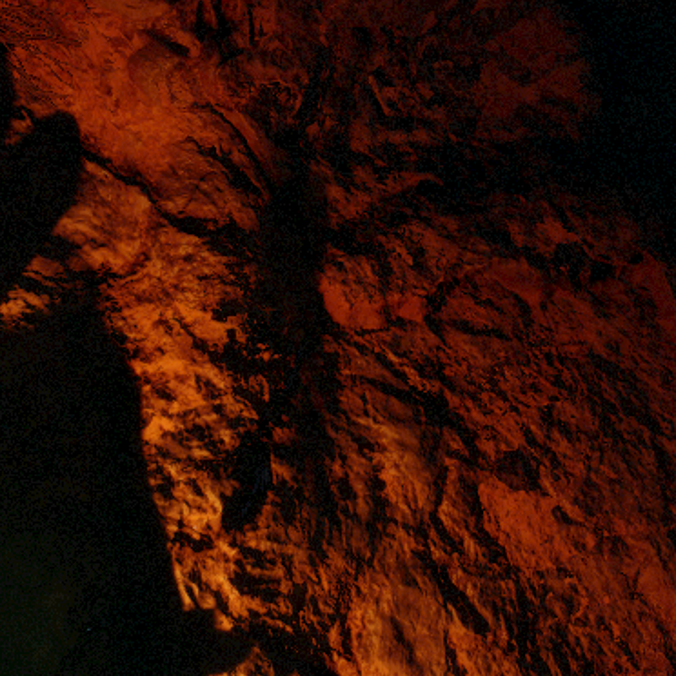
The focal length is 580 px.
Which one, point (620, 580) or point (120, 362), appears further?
point (120, 362)

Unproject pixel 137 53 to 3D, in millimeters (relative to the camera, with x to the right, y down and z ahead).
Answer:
(-876, -1252, 2465)

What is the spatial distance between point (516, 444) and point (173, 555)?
5.12ft

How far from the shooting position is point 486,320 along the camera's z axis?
2.89 meters

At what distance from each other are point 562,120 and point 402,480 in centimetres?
206

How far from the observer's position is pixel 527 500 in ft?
8.79

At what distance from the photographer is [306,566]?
2660mm

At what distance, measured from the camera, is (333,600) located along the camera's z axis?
2.66m

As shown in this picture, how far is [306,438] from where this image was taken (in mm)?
2802

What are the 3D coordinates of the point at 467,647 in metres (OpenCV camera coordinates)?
(0.56, 1.28, 2.64)

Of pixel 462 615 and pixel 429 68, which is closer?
pixel 462 615

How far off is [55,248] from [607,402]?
108 inches

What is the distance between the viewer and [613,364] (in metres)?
2.75

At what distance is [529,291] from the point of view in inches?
114

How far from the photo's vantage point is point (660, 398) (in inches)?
106

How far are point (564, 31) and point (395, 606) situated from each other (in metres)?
2.94

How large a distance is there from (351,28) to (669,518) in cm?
279

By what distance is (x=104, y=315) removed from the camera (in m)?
2.92

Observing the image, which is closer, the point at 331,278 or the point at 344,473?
the point at 344,473

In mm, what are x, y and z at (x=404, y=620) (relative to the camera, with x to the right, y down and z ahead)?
(296, 1178, 2669)

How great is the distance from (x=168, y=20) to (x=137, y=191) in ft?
2.70
